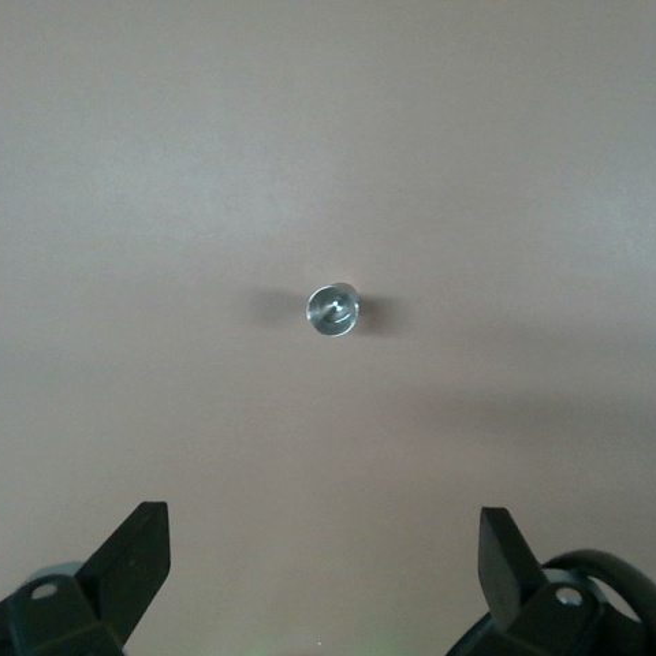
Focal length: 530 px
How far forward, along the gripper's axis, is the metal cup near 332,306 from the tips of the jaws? 35.4 cm
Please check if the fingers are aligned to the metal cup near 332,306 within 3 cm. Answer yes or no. no
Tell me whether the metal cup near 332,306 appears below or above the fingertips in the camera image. above
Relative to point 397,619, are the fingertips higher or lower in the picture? higher
